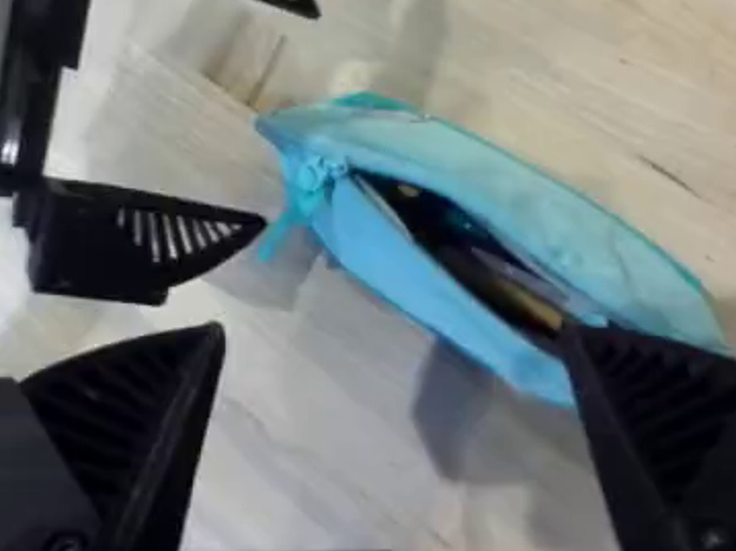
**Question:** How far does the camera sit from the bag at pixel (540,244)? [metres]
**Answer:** 0.275 m

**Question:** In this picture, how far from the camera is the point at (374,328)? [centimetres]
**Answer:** 39.7 cm

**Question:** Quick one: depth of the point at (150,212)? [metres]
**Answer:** 0.307 m

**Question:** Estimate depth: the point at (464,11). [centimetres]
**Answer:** 38.9 cm

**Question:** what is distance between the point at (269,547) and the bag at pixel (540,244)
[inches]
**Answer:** 9.5 in

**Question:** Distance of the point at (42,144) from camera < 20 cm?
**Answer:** no

